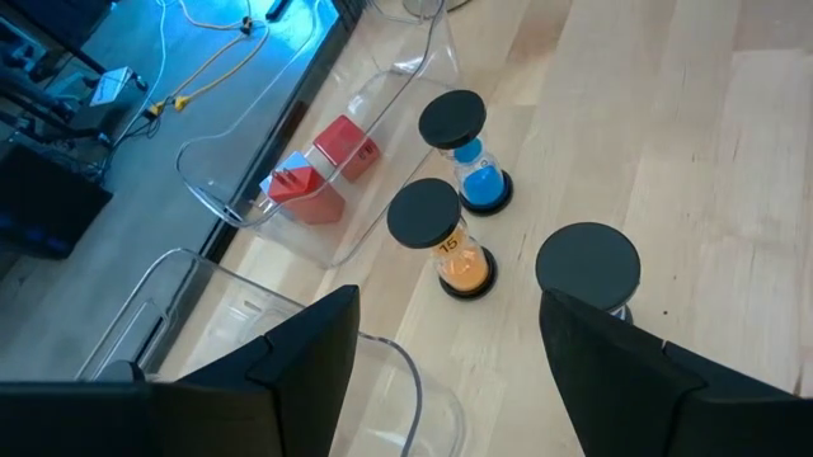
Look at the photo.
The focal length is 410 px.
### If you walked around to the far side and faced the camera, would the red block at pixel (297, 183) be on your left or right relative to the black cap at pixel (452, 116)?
right

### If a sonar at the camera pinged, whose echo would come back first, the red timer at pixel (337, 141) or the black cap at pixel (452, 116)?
the black cap

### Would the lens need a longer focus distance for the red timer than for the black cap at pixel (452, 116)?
yes

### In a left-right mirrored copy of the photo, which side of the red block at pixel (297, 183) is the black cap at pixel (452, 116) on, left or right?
left

